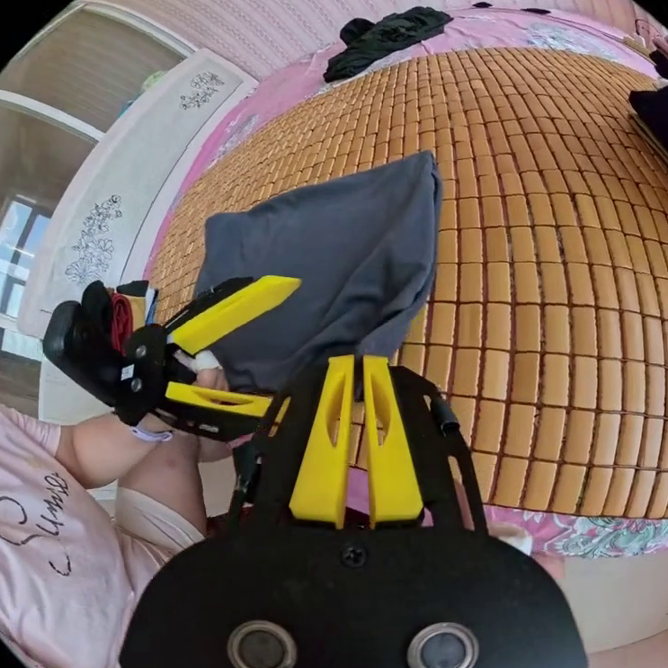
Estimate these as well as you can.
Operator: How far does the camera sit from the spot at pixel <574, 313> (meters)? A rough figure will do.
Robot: 0.14
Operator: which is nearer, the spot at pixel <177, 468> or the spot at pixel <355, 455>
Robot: spot at pixel <355, 455>
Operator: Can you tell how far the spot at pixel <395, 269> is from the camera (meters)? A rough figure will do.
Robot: 0.23
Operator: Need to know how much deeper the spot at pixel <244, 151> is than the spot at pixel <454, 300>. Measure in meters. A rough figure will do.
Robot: 0.47
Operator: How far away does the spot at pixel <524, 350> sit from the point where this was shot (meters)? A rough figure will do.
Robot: 0.16
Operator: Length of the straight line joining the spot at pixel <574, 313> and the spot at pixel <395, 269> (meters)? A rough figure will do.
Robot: 0.16
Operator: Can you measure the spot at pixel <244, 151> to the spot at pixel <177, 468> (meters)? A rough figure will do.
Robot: 0.89
